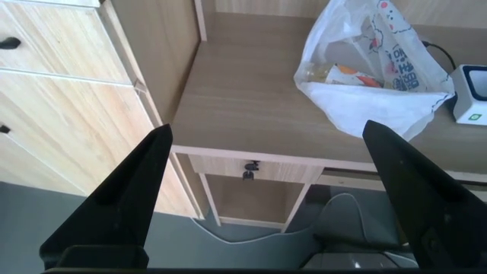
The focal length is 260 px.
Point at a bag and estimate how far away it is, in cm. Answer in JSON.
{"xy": [362, 37], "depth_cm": 57.5}
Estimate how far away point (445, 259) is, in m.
0.077
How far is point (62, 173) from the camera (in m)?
0.829
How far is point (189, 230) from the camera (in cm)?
106.5
